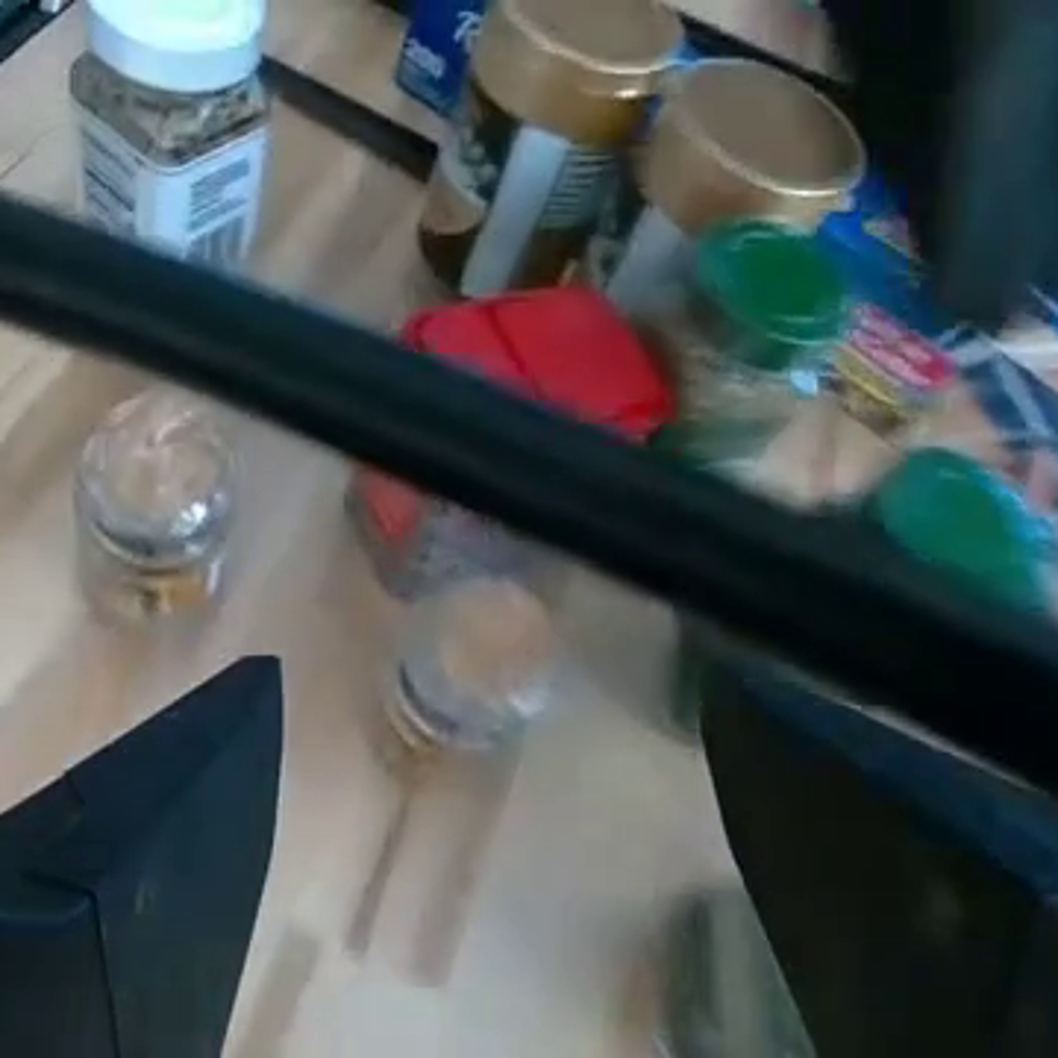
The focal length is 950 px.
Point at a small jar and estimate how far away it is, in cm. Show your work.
Position in the image: (160, 459)
Opposite edges: (77, 506), (230, 506)
Span in pixels = 230 - 77 = 153 px
Actual span ~ 3.6 cm
Depth = focal length * actual span / span in pixels = 950 * 3.6 / 153 = 22.4 cm
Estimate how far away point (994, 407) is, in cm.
34.8
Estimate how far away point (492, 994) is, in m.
0.239
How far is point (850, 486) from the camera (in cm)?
36.5
